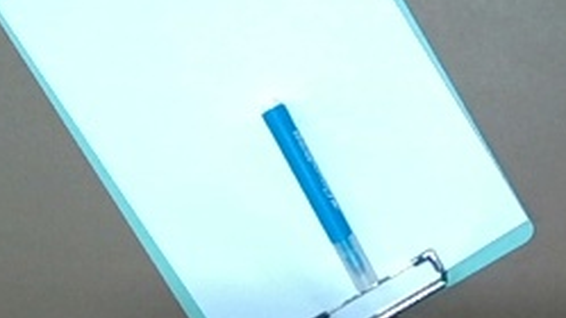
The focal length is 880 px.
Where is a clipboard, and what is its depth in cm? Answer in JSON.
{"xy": [253, 78], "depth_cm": 55.1}
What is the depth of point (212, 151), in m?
0.559
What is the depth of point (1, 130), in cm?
56.2
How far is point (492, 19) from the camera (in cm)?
54.2
